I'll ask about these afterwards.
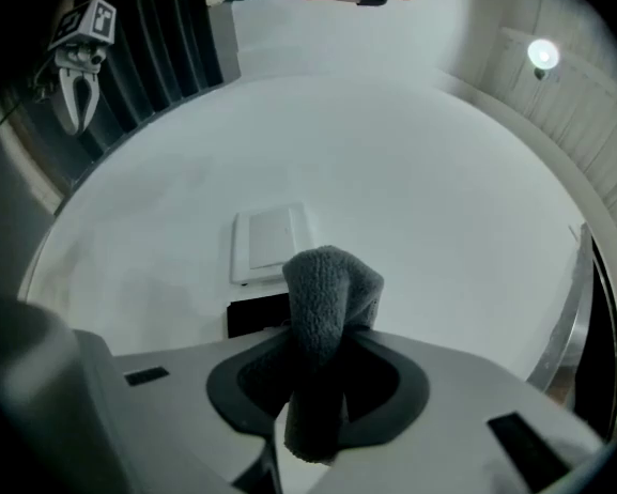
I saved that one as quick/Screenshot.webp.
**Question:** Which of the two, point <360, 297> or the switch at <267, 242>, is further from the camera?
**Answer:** The switch at <267, 242>

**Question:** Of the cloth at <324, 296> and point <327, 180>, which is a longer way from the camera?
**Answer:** Point <327, 180>

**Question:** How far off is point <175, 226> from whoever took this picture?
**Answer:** 18.0 centimeters

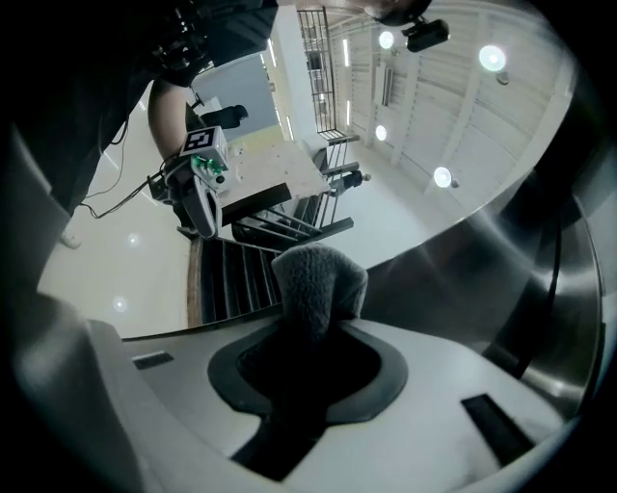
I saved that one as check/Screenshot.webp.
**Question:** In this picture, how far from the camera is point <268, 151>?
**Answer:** 232.0 centimeters

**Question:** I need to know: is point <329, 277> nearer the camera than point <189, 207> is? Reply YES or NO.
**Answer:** YES

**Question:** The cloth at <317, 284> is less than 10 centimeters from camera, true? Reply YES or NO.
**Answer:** YES

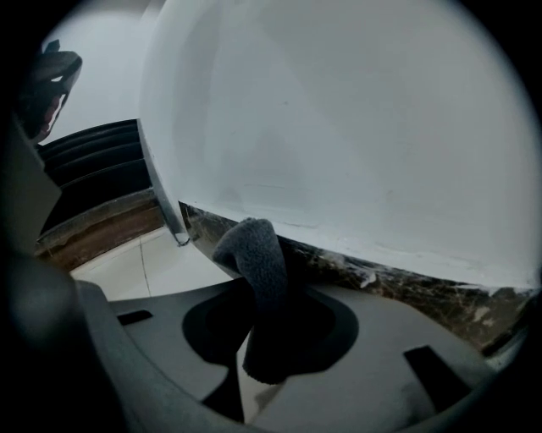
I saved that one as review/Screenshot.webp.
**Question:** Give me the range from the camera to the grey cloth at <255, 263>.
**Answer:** 8.5 centimeters

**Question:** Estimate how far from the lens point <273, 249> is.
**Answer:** 9.0 centimeters

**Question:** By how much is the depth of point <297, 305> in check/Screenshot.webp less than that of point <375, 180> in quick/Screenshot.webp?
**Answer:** 11.6 centimeters

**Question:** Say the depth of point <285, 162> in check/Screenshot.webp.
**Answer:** 207.4 centimeters

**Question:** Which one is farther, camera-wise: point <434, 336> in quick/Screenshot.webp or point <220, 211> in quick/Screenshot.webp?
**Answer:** Point <220, 211> in quick/Screenshot.webp

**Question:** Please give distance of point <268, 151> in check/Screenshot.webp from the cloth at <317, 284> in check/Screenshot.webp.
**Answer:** 288.5 centimeters

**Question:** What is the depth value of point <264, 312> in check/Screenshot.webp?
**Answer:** 12.8 centimeters

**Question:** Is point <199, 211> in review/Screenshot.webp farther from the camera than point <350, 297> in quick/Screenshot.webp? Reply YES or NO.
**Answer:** YES

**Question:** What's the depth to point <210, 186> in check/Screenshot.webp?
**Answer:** 23.1 centimeters

